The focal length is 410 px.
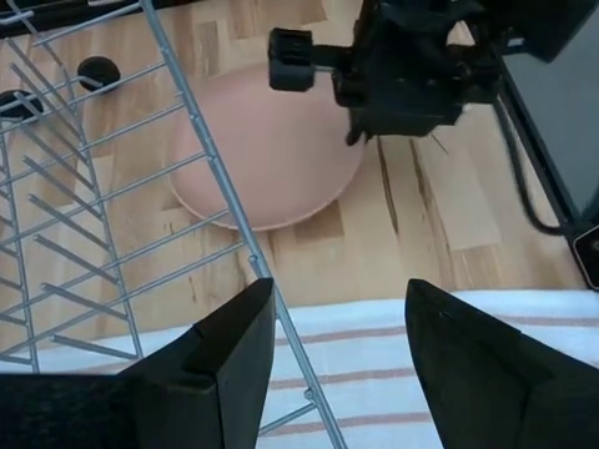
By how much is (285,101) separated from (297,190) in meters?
0.114

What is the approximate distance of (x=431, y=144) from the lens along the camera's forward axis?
0.405 metres

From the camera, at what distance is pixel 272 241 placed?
1.223ft

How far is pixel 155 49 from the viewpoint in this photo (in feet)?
1.641

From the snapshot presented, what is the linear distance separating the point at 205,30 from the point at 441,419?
0.532 meters

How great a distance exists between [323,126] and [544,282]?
249 millimetres

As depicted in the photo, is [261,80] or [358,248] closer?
[358,248]

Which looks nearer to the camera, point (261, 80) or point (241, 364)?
point (241, 364)

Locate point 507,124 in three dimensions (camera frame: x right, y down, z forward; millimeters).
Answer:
(208, -101, 408)

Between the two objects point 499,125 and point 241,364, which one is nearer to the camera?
point 241,364

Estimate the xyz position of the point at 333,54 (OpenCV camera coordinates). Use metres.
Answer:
(0.025, -0.127, 0.301)

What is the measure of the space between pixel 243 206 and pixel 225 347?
0.329m

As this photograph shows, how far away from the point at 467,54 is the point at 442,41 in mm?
31

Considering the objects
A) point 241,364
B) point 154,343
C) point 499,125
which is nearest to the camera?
point 241,364

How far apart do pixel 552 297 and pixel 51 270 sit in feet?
1.455

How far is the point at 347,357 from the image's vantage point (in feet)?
1.057

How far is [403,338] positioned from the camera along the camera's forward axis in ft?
1.067

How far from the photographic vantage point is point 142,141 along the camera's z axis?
0.438 meters

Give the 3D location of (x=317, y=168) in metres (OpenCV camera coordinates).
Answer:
(0.018, -0.055, 0.403)

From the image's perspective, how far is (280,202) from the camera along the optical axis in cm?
39.0

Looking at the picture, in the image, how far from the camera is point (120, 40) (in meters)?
0.512

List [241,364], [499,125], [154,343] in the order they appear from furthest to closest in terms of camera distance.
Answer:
[499,125] → [154,343] → [241,364]

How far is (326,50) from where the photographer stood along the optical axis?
11.91 inches
